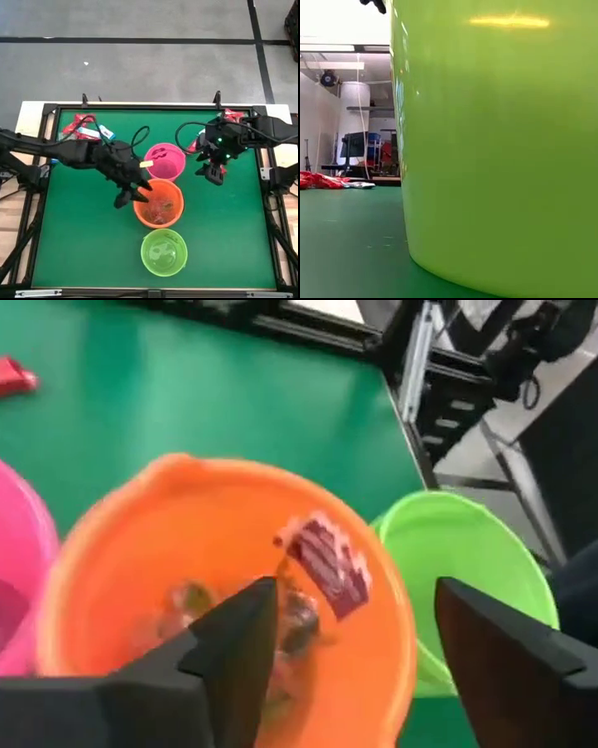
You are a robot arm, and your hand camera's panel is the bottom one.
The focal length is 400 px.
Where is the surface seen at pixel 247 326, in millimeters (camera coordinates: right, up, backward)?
(-64, 247, -511)

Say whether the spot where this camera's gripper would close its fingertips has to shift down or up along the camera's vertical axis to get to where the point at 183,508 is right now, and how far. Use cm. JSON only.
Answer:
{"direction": "up", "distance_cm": 2.9}

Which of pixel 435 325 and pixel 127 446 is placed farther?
pixel 435 325

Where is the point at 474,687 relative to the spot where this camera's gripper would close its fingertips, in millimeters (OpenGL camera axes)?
(20, -14, 26)

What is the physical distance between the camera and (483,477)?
2.09m

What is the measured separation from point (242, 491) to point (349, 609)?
0.316ft

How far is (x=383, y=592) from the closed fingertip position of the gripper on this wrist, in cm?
12.2

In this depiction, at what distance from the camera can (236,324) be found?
0.51 metres

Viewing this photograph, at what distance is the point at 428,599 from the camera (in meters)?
0.35

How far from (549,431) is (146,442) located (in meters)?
2.37

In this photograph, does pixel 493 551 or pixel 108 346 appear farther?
pixel 108 346

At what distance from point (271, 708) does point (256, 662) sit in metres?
0.20

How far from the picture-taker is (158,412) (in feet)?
1.32

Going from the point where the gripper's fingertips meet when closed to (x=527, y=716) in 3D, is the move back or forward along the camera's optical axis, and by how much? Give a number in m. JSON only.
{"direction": "back", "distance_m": 0.044}

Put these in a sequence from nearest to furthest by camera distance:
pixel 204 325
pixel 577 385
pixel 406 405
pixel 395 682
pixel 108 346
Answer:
pixel 395 682, pixel 108 346, pixel 204 325, pixel 406 405, pixel 577 385

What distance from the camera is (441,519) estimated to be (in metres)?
0.32

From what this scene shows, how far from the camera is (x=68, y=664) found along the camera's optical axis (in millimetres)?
150

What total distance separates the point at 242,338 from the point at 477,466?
1.92 meters

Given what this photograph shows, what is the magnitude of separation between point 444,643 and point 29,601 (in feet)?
0.92

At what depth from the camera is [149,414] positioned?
39.7 centimetres

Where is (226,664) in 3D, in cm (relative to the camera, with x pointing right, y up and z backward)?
(-1.2, -2.3, -6.6)

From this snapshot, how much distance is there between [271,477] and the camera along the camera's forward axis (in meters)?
0.23

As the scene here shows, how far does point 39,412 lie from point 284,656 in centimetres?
29.1

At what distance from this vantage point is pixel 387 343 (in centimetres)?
56.2

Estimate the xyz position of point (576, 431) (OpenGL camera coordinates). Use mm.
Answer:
(1434, 481, -1986)

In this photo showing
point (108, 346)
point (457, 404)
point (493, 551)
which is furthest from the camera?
point (457, 404)

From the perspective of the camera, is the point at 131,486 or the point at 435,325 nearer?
the point at 131,486
